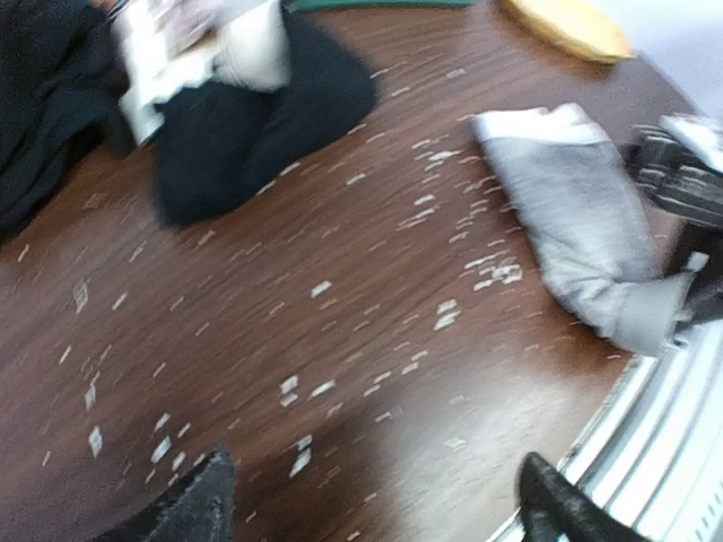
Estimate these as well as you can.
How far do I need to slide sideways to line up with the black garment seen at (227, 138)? It comes to 3.2 inches to the left.
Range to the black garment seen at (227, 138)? 7.3 inches from the camera.
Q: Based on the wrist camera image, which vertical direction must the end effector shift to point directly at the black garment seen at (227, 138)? Up in the wrist-cam view.
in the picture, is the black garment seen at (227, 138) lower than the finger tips No.
